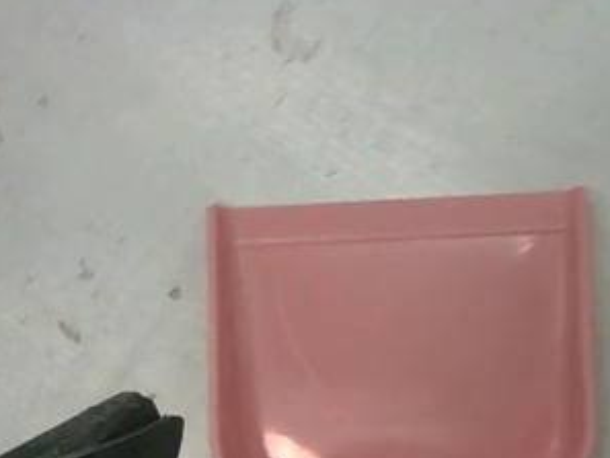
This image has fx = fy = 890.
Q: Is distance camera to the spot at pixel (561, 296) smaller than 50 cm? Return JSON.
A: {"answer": true}
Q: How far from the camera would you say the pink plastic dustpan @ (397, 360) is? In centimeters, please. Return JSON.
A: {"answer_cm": 34.2}
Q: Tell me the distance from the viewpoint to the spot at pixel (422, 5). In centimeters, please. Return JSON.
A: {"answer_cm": 35.9}
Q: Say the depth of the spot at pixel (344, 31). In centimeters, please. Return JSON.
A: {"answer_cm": 36.3}
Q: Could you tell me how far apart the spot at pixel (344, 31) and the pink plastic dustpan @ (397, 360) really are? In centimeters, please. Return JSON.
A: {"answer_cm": 13.2}
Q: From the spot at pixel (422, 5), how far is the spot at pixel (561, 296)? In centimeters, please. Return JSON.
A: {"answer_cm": 12.8}
